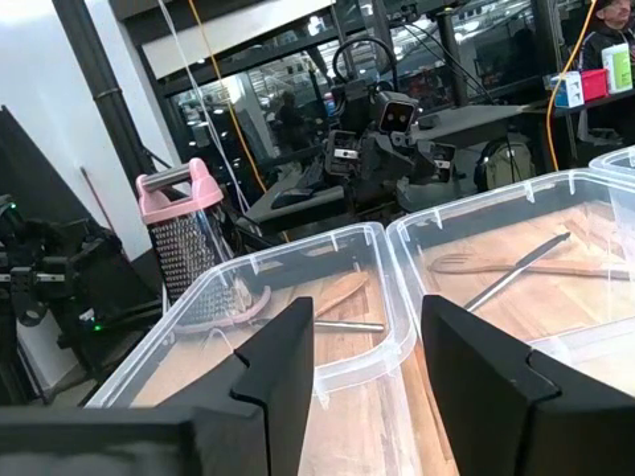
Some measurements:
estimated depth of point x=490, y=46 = 399.9 cm
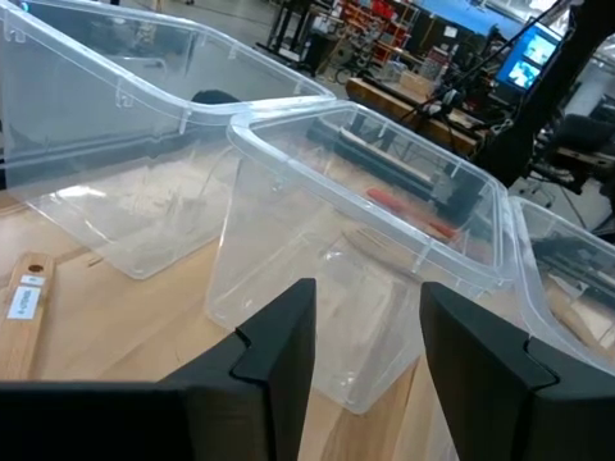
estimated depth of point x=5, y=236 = 32.2 cm
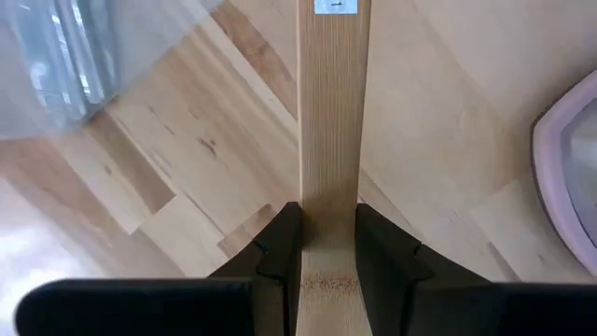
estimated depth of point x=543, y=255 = 17.2 cm
